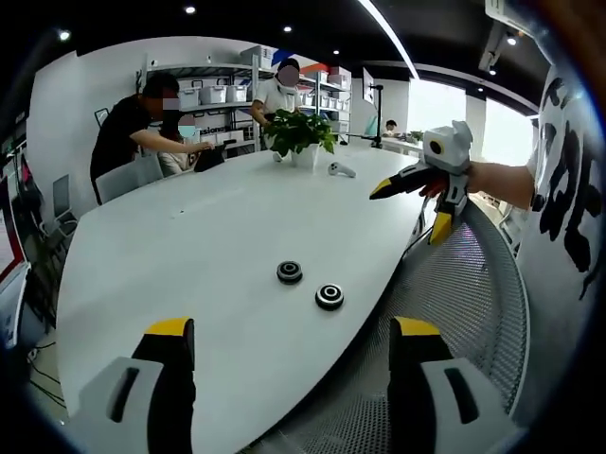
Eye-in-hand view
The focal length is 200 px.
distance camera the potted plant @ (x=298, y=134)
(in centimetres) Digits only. 85.2
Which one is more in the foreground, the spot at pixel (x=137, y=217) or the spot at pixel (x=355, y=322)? spot at pixel (x=355, y=322)
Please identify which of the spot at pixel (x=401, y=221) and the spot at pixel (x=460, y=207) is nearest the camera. spot at pixel (x=460, y=207)
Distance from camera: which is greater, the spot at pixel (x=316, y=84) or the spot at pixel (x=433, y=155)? spot at pixel (x=316, y=84)
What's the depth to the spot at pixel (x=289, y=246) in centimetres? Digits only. 42.0
